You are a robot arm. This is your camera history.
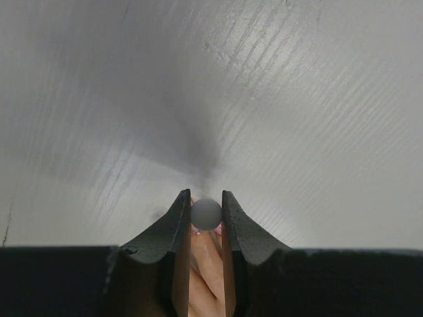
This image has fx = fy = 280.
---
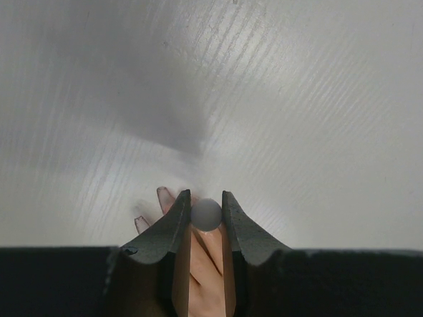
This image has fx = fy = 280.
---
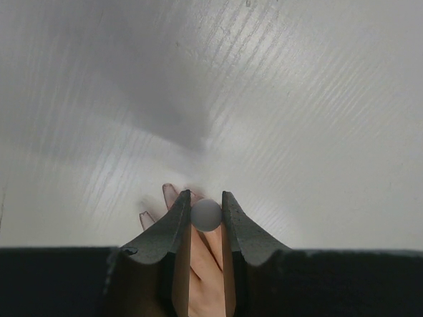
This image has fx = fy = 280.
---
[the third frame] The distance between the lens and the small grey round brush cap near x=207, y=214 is 12.5 cm.
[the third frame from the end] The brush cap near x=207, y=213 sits 12.7 cm from the camera.
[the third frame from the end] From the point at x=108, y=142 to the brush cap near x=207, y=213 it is 6.0 cm.
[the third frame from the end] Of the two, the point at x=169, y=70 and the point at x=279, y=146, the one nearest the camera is the point at x=169, y=70.
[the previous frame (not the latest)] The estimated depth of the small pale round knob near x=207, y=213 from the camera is 12.5 cm.
